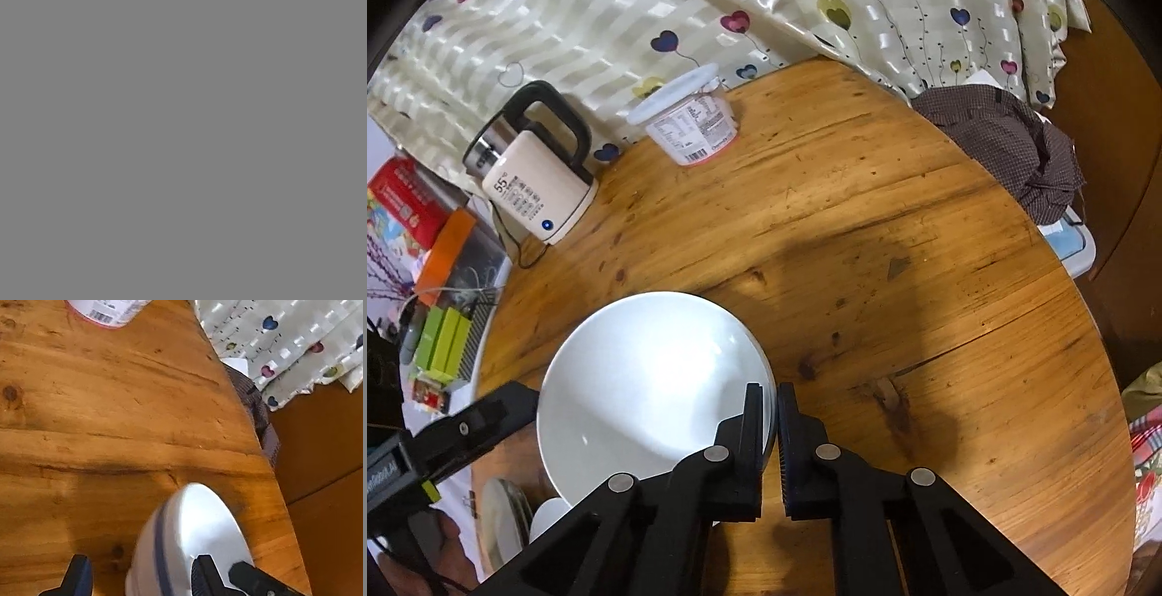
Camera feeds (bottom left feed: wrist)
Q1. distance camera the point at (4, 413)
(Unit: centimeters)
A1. Roughly 19.7 cm from the viewpoint.

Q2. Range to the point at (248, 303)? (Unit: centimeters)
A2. I'd estimate 75.6 cm.

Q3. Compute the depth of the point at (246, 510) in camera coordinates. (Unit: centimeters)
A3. 32.7 cm from the camera.

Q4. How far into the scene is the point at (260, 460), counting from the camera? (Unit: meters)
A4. Roughly 0.404 m.

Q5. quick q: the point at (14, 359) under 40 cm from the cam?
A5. Yes

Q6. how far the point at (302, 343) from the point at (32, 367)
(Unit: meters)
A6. My estimate is 0.805 m.

